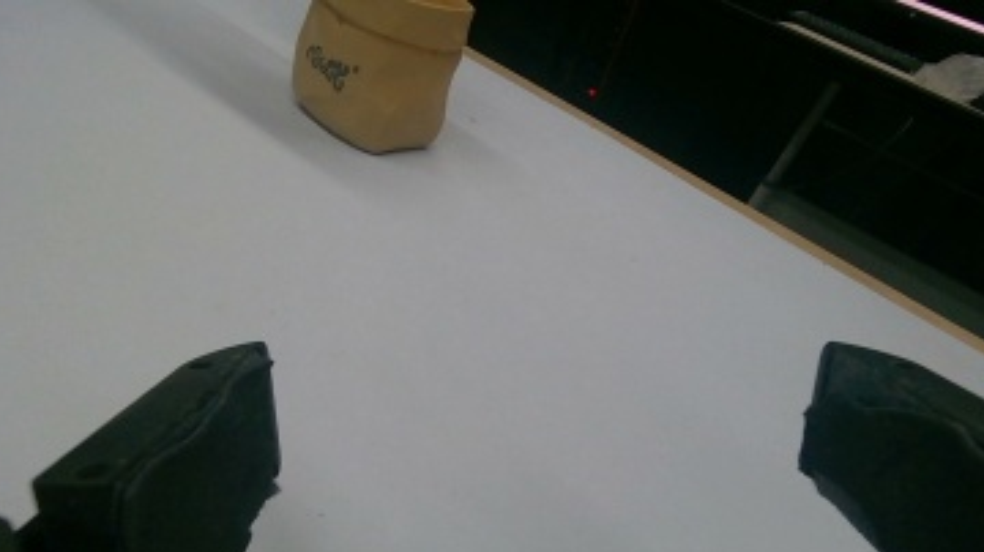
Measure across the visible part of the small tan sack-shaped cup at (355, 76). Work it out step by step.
Actual span ≈ 8.3 cm
Edges: (293, 76), (449, 76)
Span in pixels = 449 − 293 = 156 px
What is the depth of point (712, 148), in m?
1.651
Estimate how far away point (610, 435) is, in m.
0.203
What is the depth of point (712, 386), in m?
0.246
